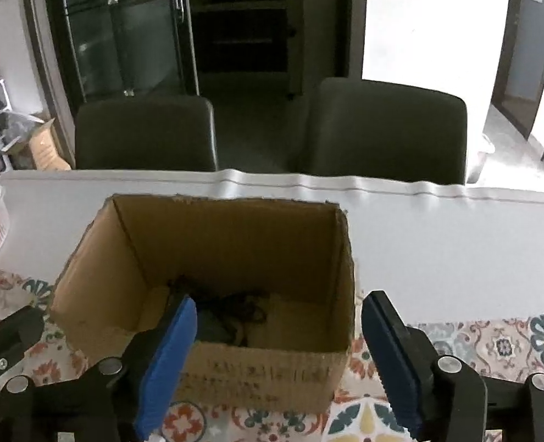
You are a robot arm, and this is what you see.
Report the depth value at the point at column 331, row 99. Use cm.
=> 70.7 cm
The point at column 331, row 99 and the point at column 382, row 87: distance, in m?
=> 0.121 m
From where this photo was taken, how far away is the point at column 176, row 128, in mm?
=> 639 mm
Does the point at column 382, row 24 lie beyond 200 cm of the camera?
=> no
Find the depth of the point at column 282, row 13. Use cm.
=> 253.8 cm
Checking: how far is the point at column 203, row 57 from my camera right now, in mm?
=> 2876 mm
